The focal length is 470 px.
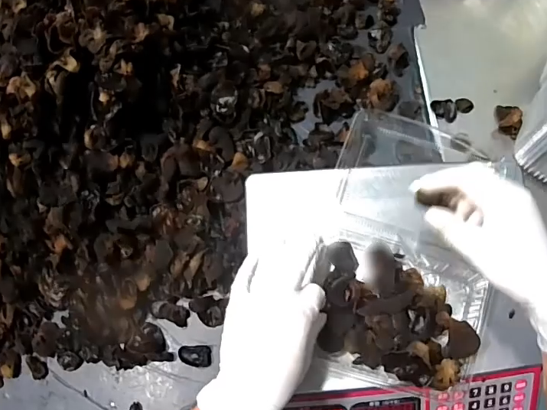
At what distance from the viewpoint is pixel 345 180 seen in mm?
482

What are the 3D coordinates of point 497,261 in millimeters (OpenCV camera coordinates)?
(161, 40, 311)

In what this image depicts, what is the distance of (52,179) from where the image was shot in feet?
1.77

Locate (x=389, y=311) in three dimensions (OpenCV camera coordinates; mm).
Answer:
(99, 93, 392)

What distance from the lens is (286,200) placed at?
473 millimetres

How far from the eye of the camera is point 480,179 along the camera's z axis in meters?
0.33

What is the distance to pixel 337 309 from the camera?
40.7 centimetres

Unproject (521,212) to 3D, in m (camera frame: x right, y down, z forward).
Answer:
(0.180, 0.003, 0.310)

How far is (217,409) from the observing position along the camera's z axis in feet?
1.06

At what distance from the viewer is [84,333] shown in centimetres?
54.1

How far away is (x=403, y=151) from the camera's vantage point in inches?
23.06

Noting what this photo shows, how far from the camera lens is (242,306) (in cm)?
37.6
